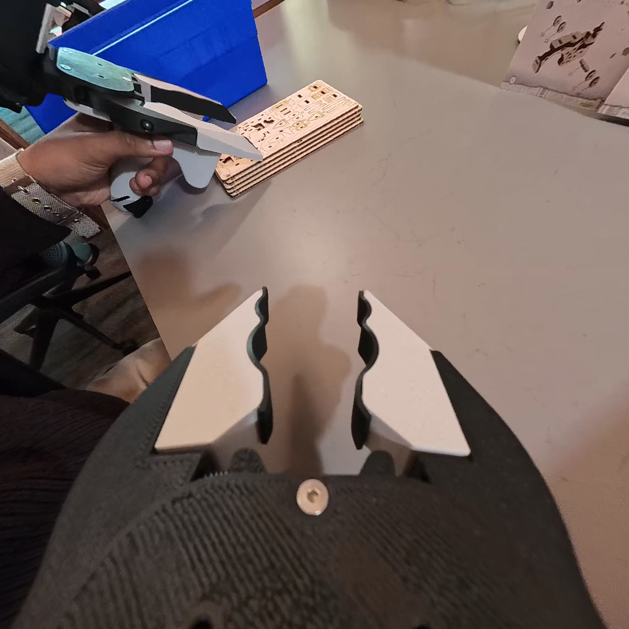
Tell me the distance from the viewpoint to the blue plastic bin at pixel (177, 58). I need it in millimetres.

310 millimetres

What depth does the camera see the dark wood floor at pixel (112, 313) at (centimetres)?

127.1 centimetres

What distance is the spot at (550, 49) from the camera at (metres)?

0.224 metres

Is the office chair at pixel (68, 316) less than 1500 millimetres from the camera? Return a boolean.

true

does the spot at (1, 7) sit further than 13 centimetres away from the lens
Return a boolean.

true

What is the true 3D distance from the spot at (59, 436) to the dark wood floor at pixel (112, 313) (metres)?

1.335 metres

